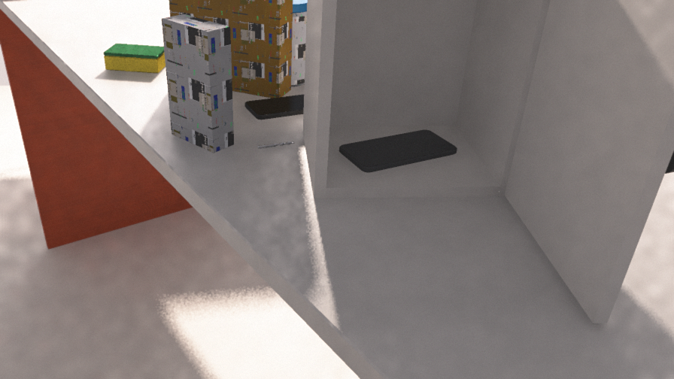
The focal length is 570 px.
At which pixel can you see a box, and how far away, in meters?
[199,80], 0.765 meters

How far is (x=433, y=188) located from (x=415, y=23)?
0.825 ft

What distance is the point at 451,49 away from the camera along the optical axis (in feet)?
2.76

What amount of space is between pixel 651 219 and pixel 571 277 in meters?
0.22

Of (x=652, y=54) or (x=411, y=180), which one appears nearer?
(x=652, y=54)

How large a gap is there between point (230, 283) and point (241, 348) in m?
0.29

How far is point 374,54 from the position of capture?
32.77 inches

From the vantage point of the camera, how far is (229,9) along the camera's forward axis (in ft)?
3.12

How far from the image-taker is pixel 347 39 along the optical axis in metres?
0.82

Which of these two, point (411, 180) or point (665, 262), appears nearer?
point (665, 262)

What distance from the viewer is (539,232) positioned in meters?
0.65

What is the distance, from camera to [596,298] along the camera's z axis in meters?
0.53

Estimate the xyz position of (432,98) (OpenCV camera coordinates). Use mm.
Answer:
(145, -140, 877)

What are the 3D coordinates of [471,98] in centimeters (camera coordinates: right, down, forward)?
(19.6, -13.3, 83.6)

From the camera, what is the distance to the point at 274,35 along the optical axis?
3.108 ft

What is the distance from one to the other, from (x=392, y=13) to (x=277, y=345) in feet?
3.67

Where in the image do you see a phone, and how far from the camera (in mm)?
(276, 107), 947 mm

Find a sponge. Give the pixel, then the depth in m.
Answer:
(135, 58), 1.067 m

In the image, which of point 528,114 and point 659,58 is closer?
point 659,58

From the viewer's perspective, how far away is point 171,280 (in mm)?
1873
